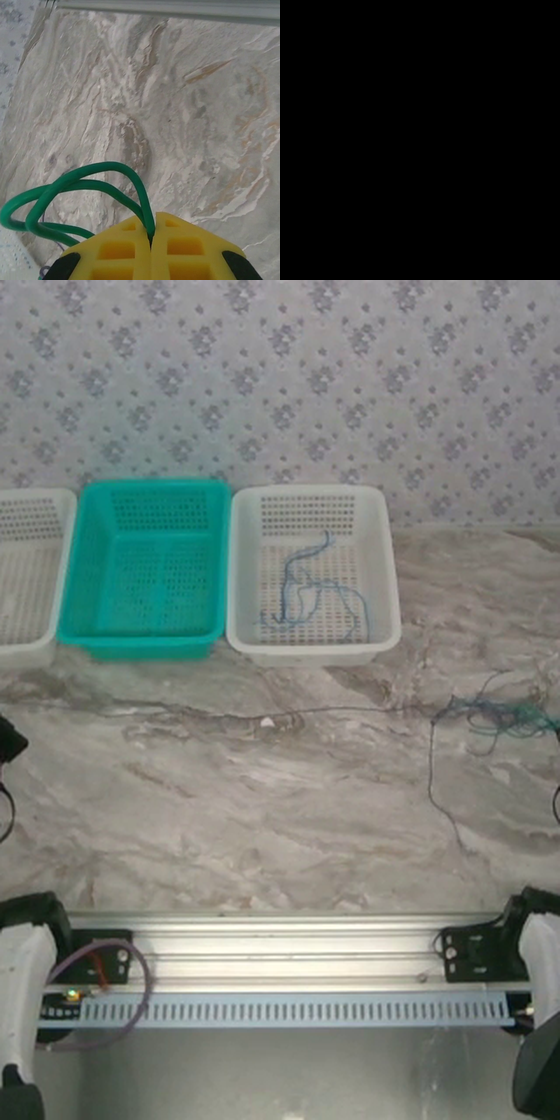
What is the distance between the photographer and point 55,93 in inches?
15.95

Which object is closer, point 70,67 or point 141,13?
point 141,13

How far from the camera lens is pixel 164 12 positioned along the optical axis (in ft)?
0.911

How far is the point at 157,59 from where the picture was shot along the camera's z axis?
27.6 centimetres

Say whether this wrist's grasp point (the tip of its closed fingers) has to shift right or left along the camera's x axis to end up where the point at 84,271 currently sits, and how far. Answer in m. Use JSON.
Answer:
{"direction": "left", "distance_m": 0.018}

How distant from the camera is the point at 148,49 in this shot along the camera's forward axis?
0.286m

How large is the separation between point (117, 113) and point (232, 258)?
26.3 centimetres

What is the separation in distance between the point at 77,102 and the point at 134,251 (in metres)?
0.325

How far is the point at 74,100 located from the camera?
368 millimetres

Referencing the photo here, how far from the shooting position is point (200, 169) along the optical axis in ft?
0.747

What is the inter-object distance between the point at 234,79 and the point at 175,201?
13.7 cm

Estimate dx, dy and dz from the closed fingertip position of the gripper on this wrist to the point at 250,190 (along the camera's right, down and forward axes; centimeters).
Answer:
(9.4, 0.9, 10.4)

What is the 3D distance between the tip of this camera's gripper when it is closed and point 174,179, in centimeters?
15.5

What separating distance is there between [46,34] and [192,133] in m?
0.378

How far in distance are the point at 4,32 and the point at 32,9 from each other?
81mm

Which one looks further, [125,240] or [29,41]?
[29,41]

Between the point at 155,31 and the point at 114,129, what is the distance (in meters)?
0.135

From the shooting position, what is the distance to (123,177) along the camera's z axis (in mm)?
288

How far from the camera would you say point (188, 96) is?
244 mm

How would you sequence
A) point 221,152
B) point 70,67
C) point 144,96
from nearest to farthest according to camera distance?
point 221,152 → point 144,96 → point 70,67

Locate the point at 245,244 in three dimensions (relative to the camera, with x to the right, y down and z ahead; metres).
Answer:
(0.092, 0.090, 0.193)

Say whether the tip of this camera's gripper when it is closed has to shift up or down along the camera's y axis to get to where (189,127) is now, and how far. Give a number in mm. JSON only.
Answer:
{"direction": "up", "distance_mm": 48}

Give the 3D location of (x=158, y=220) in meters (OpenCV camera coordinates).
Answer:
(0.007, 0.030, 0.085)

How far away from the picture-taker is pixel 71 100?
373 mm

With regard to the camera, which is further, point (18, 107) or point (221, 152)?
point (18, 107)

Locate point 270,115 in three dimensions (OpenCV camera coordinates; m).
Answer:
(0.114, -0.021, 0.194)

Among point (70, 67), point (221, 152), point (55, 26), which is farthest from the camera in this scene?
point (55, 26)
